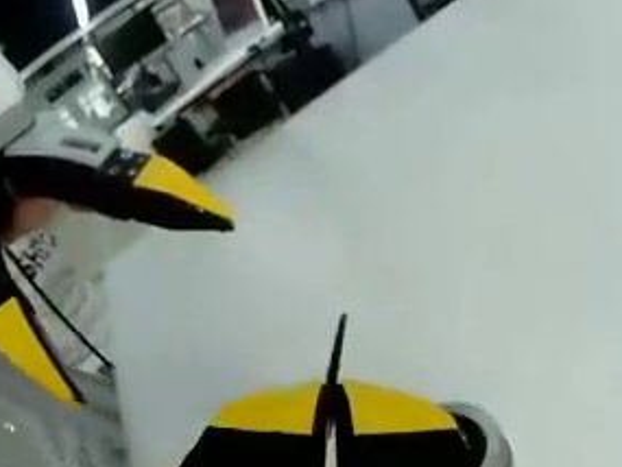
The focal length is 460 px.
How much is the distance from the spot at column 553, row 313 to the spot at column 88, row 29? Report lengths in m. The distance separating the spot at column 553, row 313 and the spot at column 88, row 29 is roughly 5.065 m.
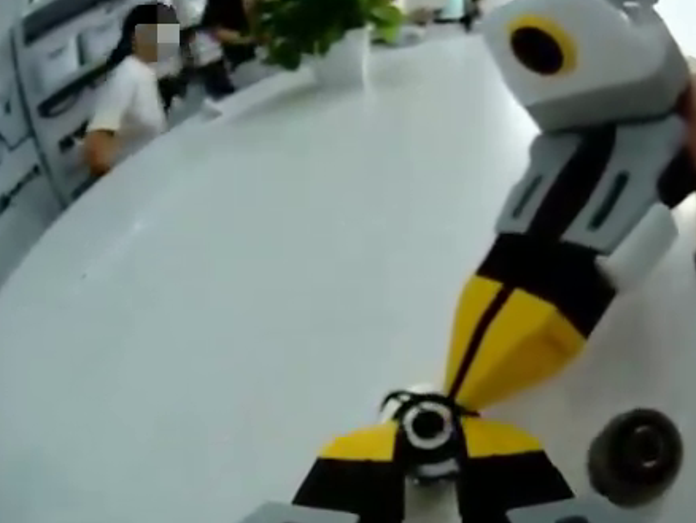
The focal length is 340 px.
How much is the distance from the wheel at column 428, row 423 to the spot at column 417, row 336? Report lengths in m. The distance separating the wheel at column 428, row 423 and the spot at column 417, row 336 is roughly 0.062 m.
